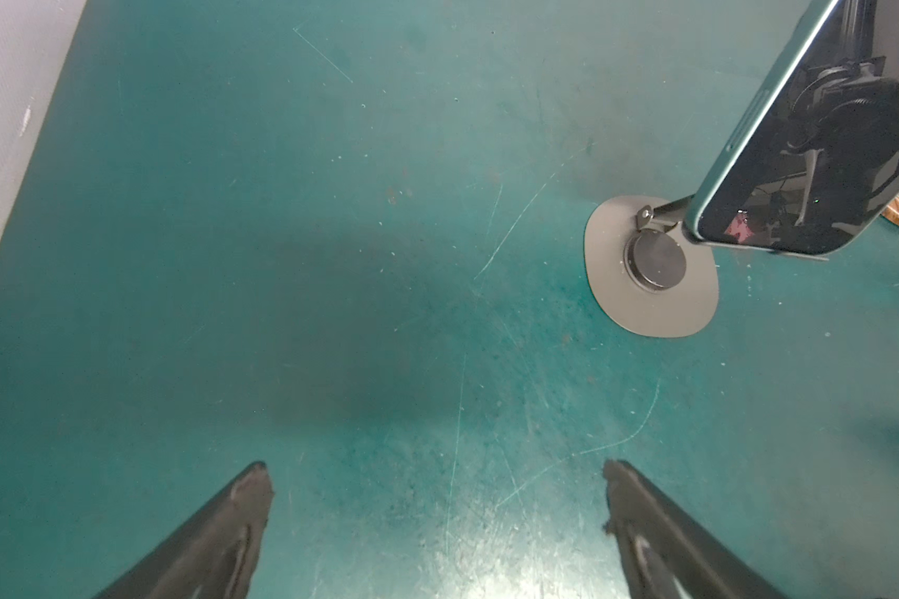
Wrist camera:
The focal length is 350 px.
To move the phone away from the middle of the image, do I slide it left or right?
right
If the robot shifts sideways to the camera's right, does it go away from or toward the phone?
toward
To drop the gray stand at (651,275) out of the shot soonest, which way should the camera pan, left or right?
left
